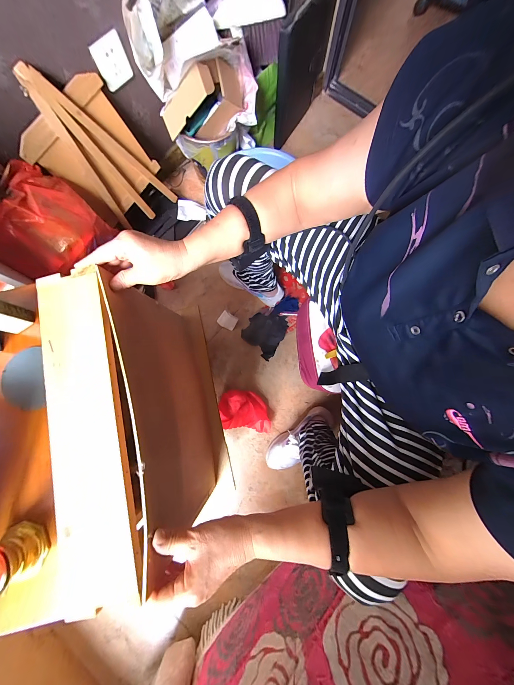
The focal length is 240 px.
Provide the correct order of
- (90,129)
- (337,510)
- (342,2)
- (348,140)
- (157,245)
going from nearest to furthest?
(348,140) < (337,510) < (157,245) < (90,129) < (342,2)

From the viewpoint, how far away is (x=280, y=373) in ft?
2.68

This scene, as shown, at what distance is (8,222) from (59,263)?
0.395ft

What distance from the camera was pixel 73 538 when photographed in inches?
10.11

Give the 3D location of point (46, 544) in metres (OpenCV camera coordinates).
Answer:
(-0.261, 0.250, 0.293)

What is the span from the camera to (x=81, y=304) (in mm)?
304

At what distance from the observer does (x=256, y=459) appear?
0.77 meters

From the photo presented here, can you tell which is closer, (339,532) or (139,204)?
(339,532)

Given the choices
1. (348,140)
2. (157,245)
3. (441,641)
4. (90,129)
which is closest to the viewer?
(348,140)

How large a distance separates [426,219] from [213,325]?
71.8 centimetres

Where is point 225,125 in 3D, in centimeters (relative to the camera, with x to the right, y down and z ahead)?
(-9.9, -67.9, 73.9)

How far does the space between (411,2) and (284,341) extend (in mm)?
1714

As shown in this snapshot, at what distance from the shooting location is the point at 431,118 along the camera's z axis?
17.7cm

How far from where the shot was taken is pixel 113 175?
726mm

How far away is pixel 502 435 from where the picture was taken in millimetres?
200

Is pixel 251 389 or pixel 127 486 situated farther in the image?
pixel 251 389

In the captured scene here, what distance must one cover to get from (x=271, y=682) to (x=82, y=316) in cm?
70.0

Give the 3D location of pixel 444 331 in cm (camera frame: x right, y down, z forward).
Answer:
(16.5, -1.0, 20.7)

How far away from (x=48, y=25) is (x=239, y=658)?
141.4 centimetres

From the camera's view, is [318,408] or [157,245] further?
[318,408]

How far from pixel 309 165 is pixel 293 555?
0.48 meters

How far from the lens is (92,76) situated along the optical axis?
606mm

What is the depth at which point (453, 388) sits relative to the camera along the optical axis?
22.8 cm
